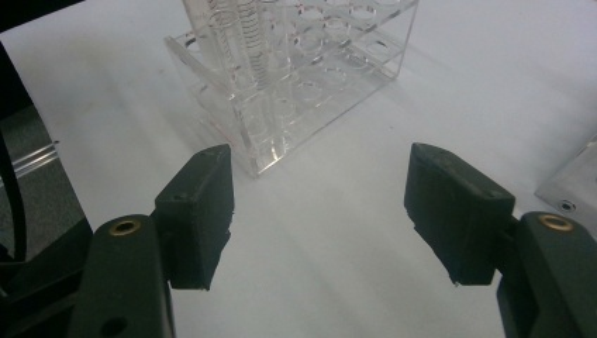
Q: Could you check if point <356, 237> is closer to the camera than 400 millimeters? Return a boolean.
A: true
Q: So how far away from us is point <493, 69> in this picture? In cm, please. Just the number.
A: 26.6
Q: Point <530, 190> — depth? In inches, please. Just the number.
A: 7.9
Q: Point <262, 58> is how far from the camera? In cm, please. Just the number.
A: 18.1
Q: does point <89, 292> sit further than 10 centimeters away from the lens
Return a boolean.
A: false
